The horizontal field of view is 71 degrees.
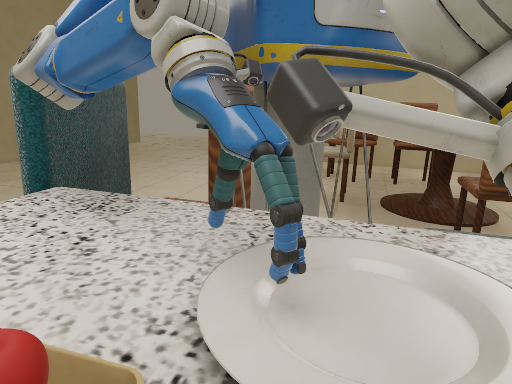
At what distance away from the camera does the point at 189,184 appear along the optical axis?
4.035m

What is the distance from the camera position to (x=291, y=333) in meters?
0.253

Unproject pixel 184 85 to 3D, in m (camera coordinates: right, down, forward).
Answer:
(-0.058, -0.087, 0.293)

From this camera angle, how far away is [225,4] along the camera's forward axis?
338 millimetres

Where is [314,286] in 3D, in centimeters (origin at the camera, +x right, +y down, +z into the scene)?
(5.2, 8.4, 31.9)

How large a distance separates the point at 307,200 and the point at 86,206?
0.454 meters

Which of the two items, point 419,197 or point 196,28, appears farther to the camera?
point 419,197

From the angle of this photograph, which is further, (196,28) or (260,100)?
(260,100)

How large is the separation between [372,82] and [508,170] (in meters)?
0.558

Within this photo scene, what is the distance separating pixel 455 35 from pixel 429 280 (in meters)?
0.250

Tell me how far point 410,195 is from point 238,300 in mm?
3735

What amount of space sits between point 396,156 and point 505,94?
4877 mm

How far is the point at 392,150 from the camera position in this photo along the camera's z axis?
18.266 feet

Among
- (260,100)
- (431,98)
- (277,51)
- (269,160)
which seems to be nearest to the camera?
(269,160)

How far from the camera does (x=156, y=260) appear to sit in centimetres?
37.2

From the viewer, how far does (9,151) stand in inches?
195.09

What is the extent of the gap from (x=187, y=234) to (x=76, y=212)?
189mm

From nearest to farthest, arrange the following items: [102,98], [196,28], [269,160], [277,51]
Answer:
[269,160] → [196,28] → [277,51] → [102,98]

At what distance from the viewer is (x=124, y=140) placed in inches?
42.08

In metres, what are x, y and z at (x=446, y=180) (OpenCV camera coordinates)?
(1.711, -0.103, 3.221)

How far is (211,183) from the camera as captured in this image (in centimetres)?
106.5

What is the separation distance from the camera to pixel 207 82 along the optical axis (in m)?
0.288
